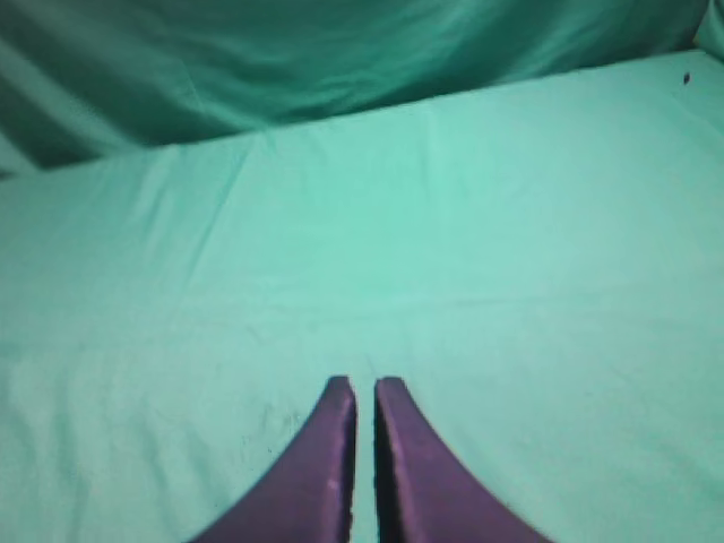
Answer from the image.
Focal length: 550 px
Prompt: Which has the larger depth value, point (401, 310) or point (350, 42)?
Response: Point (350, 42)

Prompt: Say the depth of the green table located at (453, 250). Use inches.
Response: 18.5 inches

Prompt: Find the depth of point (502, 526). Use inches.
Response: 2.6 inches

Prompt: Can you tell how far point (266, 49) is from the camera (inches)?
Response: 28.0 inches

